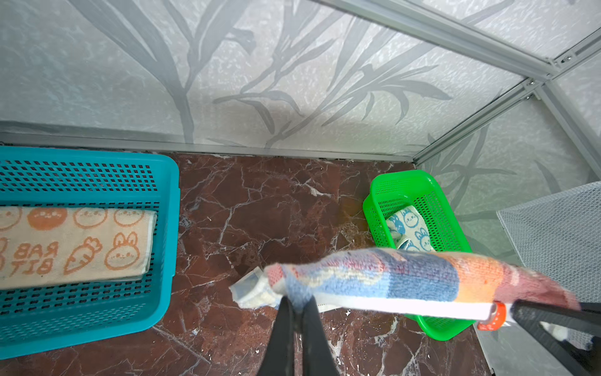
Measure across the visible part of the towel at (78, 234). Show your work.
Actual span: about 12.2 cm
Endpoints: (78, 208), (78, 281)
Span in pixels = 281 - 208 = 73 px
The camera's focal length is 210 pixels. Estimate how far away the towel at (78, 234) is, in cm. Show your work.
Depth = focal length * actual span / span in pixels = 210 * 12.2 / 73 = 35.1 cm
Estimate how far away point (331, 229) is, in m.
0.57
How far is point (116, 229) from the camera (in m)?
0.39
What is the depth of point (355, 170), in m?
0.69
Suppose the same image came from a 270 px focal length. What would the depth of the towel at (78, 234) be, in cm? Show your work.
Depth = focal length * actual span / span in pixels = 270 * 12.2 / 73 = 45.1 cm
